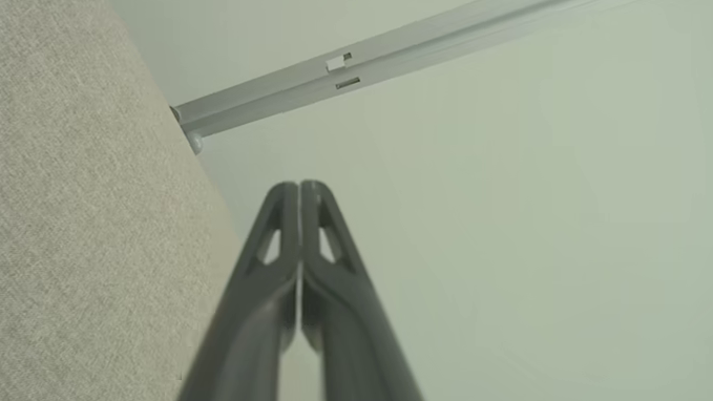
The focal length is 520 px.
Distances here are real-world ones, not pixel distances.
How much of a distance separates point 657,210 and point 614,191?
8.1 cm

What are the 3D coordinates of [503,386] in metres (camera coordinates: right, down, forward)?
(0.290, 0.371, 1.088)

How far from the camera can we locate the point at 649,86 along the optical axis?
74.1 cm

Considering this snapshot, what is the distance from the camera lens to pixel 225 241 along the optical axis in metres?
0.431

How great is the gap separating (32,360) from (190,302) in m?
0.139

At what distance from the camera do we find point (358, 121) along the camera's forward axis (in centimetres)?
76.1

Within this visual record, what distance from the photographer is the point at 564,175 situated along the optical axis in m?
0.820

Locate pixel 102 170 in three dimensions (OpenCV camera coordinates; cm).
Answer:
(-14.2, -1.7, 27.1)

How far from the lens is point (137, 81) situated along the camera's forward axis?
0.346m

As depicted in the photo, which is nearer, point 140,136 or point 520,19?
point 140,136

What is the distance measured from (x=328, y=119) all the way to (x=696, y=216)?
1.953 feet

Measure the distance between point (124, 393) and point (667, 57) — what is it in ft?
2.498

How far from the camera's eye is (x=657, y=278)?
93.5 centimetres

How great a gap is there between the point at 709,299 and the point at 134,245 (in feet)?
3.313

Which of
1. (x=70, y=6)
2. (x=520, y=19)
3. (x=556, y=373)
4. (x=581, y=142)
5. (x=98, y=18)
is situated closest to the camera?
(x=70, y=6)

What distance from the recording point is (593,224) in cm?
86.9

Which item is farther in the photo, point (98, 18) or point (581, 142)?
point (581, 142)

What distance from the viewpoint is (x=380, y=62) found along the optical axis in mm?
705

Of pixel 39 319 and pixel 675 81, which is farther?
pixel 675 81

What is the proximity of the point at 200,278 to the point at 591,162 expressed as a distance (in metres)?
0.653

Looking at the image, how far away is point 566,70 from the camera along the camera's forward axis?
0.726 m

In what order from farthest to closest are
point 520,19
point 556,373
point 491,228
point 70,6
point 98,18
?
point 556,373 → point 491,228 → point 520,19 → point 98,18 → point 70,6

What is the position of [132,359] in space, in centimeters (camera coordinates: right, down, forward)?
(-11.6, 8.3, 25.7)
